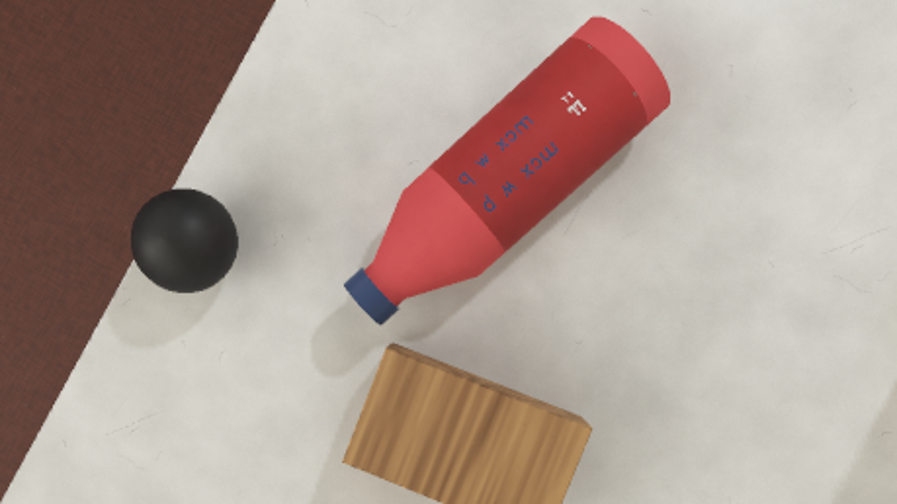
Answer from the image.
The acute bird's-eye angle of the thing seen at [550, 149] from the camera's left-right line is 42 deg.
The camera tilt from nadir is 3 deg.
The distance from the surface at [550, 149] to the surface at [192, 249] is 18.4 centimetres.
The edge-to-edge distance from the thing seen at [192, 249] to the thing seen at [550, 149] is 6.2 centimetres.
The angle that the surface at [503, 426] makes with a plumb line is 90 deg.
